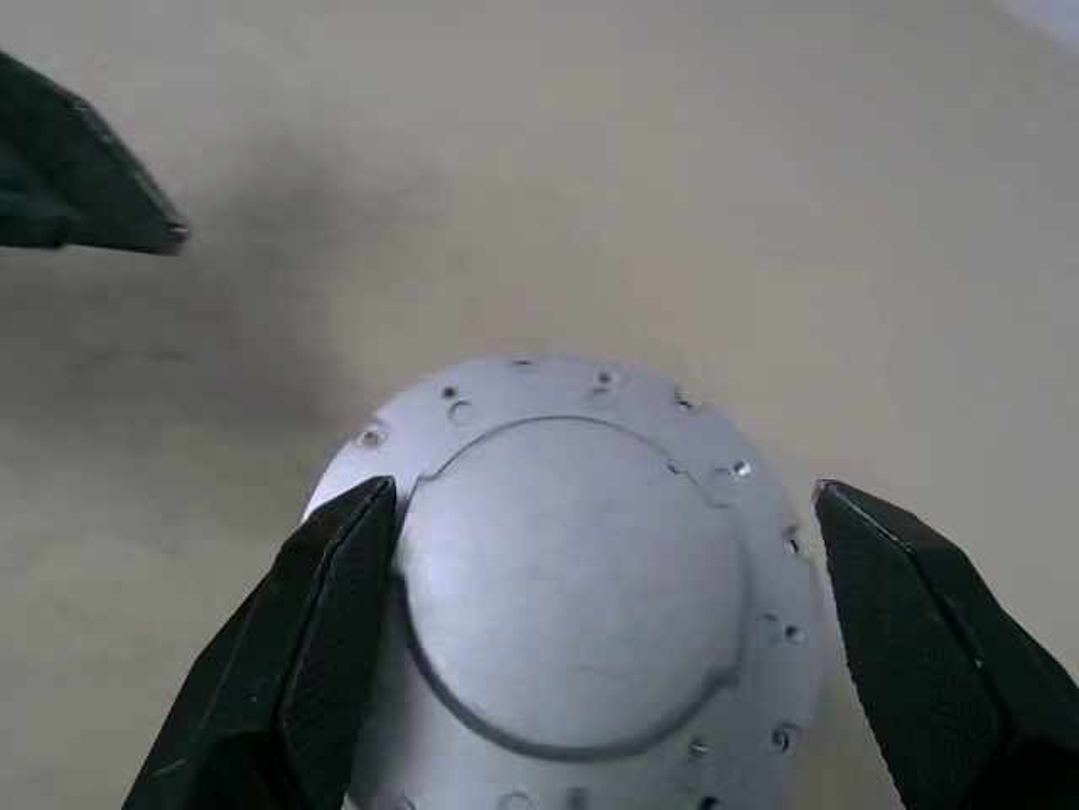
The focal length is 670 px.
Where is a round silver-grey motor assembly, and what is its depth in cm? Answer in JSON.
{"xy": [601, 640], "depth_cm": 9.1}
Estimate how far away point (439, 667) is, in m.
0.089
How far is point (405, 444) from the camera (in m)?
0.106
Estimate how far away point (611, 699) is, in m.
0.087
